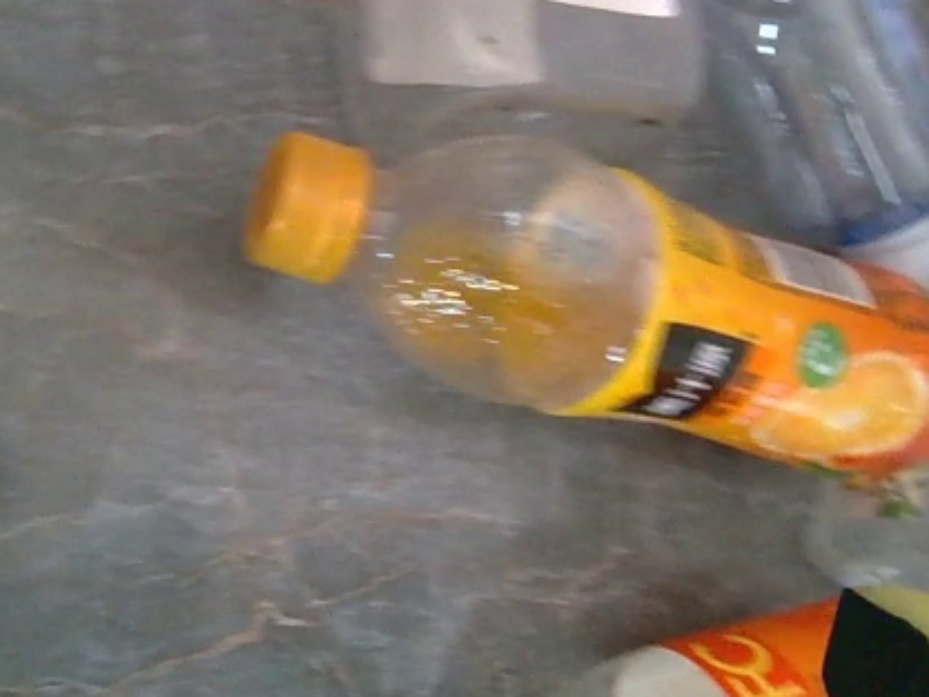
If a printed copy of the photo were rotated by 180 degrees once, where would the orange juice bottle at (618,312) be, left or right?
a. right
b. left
b. left
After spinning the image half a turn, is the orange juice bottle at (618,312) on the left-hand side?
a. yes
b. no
a. yes
